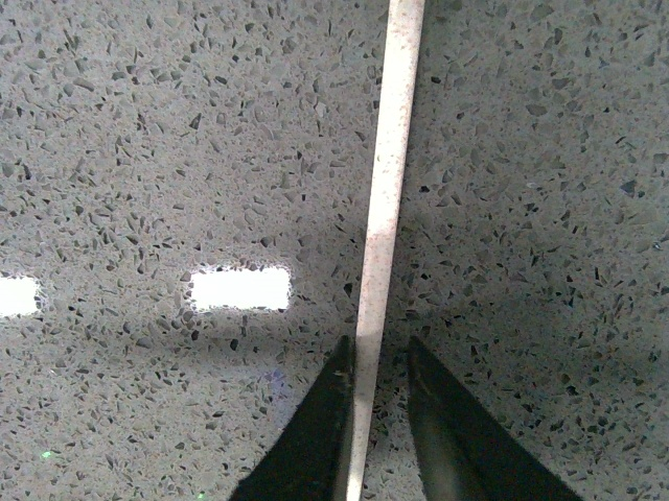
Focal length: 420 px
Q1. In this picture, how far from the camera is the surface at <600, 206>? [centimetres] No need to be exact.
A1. The camera is 9 cm from the surface at <600, 206>.

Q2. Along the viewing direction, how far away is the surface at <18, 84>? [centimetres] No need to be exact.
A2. Looks like 10 cm.

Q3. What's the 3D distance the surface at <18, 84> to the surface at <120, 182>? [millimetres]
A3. I get 32 mm.

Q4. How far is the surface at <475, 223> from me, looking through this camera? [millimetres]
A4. That's 93 mm.

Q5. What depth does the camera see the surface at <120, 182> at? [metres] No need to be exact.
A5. Estimated at 0.10 m.

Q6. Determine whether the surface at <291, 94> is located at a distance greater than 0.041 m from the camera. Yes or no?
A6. Yes

